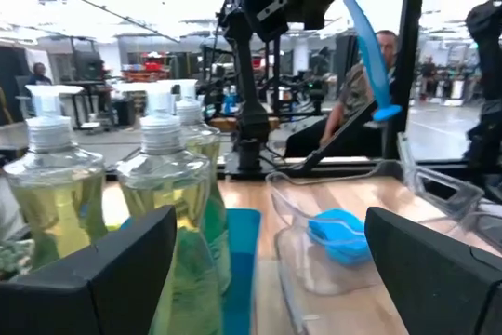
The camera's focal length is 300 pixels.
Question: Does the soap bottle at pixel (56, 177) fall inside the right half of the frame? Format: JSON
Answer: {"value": "no"}

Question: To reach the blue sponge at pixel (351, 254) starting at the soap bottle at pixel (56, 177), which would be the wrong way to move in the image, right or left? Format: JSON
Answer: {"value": "left"}

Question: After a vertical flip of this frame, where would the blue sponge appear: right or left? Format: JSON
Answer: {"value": "right"}

